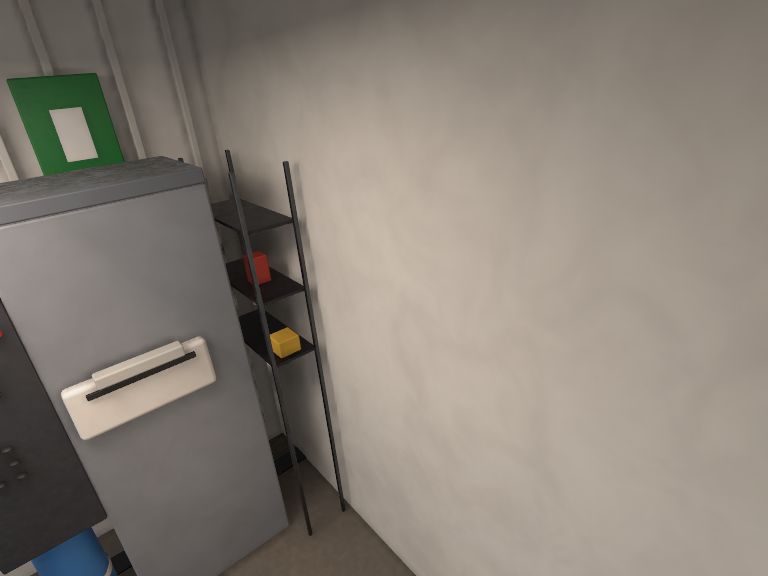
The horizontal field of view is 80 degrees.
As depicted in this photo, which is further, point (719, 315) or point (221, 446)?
point (221, 446)

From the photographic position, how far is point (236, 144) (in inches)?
106.45

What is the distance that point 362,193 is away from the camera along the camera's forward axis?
1894mm

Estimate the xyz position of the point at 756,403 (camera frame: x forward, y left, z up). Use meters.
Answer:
(1.014, -0.818, -0.254)

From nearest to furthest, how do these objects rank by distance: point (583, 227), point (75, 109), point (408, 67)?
1. point (583, 227)
2. point (408, 67)
3. point (75, 109)

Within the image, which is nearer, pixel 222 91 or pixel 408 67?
pixel 408 67

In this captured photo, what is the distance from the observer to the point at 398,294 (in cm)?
193.6

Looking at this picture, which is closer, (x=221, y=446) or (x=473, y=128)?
(x=473, y=128)

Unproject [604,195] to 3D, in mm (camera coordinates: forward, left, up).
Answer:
(1121, -535, 225)

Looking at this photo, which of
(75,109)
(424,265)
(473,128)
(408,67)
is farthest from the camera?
(75,109)

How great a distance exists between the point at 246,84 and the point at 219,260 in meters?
0.91

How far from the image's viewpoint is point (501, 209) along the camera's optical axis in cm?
137.5

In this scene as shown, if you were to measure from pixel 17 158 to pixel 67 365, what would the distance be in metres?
1.16

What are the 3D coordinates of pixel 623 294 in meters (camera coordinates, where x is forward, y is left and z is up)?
(1.168, -0.606, -0.016)

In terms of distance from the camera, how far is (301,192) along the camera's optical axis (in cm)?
229.0

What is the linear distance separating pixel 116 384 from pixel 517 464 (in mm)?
1748

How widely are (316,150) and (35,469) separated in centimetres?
186.4

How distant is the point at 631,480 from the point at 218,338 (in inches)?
75.62

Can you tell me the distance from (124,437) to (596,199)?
2.29m

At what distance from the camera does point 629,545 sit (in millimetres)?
1425

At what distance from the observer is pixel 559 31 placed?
107.4 cm

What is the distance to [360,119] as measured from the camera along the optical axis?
1.74m

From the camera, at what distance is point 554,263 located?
1295 mm
